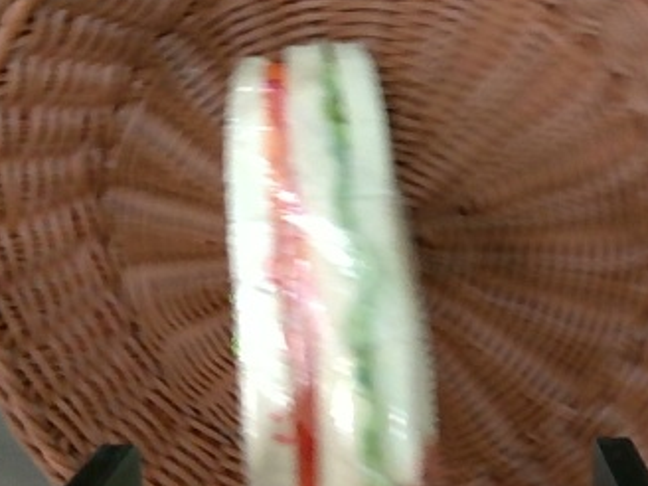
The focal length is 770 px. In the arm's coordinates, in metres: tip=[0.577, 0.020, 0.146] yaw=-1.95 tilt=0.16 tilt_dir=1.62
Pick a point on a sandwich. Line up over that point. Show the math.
Sandwich: at (319, 297)
Where the gripper would land: (403, 312)
Error right in the image ~ -0.023 m
Error up in the image ~ 0.005 m
Image right, in the arm's axes = (cos(yaw), sin(yaw)) = (cos(-1.95), sin(-1.95)) = (-0.370, -0.929)
Image up, in the arm's axes = (-sin(yaw), cos(yaw)) = (0.929, -0.370)
Move = error right * image right + error up * image up = -0.023 * (-0.370, -0.929) + 0.005 * (0.929, -0.370) = (0.013, 0.020) m
Goal = tip + move = (0.577, 0.020) + (0.013, 0.020) = (0.590, 0.040) m
Length of the move = sqrt(0.013**2 + 0.020**2) = 0.024 m
Already lined up (within 0.02 m)? 0.024 >= 0.02, so no
